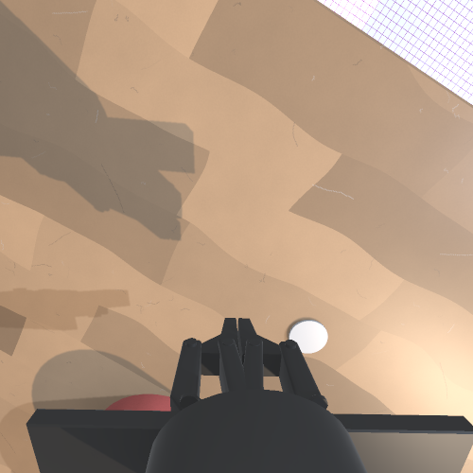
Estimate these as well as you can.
**Question:** How far forward is the coin seen at (308, 336), measured from the fingertips along where the gripper points, in meters? Just the number.
**Answer:** 0.039

**Question:** Starting from the current fingertip position, how should the arm move in the gripper frame to reach the spot at (26, 147), in meters?
**Answer:** left by 0.126, up by 0.087, forward by 0.062

**Question:** Checking alignment with the spot at (362, 356): does the arm go left or right?
**Answer:** right

**Question:** how much further forward from fingertips to the spot at (90, 372)
(in meters) Just the number.
**Answer:** 0.055

**Question:** Give the horizontal offset in the image from the fingertips to the coin seen at (308, 336). (in meters)
**Answer:** right by 0.052

**Question:** how much further does the gripper need to advance to be level with the spot at (362, 356)
(in meters) Just the number.
**Answer:** 0.038

**Question:** How far does the spot at (90, 372) sit to either side of the jaws, in meters?
**Answer:** left by 0.110

